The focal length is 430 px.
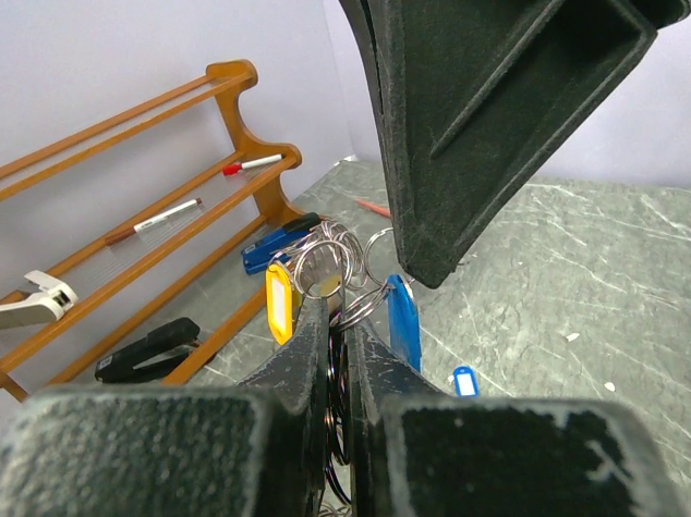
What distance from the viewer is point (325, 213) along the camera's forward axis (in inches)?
33.39

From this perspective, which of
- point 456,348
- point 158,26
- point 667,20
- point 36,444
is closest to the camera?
point 36,444

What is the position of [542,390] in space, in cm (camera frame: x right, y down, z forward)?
(20.9, 14.0, 45.0)

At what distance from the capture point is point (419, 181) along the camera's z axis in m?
0.109

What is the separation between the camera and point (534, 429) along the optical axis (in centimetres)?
3.3

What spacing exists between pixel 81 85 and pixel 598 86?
0.649 meters

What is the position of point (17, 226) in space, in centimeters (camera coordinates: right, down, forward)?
(-42.4, -4.1, 54.6)

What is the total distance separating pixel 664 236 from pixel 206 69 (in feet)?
2.406

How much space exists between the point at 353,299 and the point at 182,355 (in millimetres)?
497

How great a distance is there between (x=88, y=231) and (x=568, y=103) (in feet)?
2.185

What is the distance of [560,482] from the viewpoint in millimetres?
30

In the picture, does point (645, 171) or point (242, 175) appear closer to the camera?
point (242, 175)

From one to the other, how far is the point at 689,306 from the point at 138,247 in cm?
69.0

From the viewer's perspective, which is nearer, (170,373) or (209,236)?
(170,373)

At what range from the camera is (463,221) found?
112mm

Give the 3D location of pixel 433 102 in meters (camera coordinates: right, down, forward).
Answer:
(0.021, -0.037, 0.102)

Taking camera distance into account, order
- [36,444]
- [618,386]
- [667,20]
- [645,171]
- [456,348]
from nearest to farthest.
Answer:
[36,444]
[667,20]
[618,386]
[456,348]
[645,171]

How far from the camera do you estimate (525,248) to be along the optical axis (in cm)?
63.6

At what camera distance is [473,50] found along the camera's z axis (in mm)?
100

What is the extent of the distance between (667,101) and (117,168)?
0.848 metres

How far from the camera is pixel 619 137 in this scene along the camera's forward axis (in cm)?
72.4

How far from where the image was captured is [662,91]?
655 millimetres
